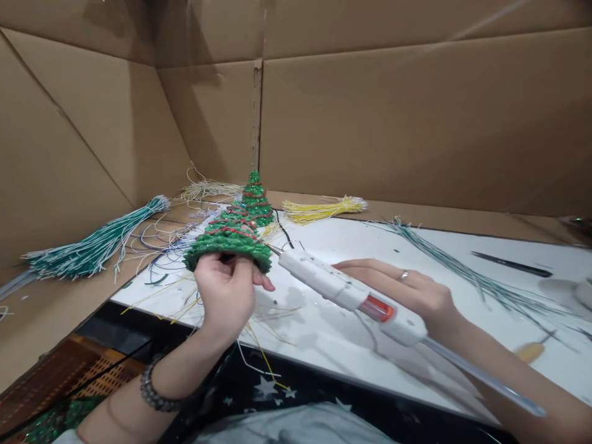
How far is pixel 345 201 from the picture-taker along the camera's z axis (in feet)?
1.949

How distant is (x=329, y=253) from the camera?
1.407 ft

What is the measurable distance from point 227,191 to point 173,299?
18.96 inches

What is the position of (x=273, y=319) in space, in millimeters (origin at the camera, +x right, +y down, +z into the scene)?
(-31, 175, 266)

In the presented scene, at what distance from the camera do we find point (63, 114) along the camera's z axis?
10.47 inches

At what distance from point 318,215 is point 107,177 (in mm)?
523

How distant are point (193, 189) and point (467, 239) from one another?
0.745 meters

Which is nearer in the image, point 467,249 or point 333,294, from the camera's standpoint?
point 333,294

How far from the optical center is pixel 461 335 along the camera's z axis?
7.98 inches

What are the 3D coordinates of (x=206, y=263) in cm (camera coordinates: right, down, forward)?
(-8.9, 5.5, 18.1)

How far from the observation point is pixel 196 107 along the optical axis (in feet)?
1.728

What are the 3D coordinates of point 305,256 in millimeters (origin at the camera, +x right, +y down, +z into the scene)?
(7, 40, 182)

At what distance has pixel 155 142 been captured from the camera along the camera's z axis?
459 millimetres

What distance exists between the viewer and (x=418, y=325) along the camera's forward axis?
0.490 feet

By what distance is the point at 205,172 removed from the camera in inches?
27.02

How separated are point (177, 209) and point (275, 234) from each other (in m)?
0.299

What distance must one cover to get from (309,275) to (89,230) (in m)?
0.476

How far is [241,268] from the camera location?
19.5cm

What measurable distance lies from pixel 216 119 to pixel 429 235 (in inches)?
27.37
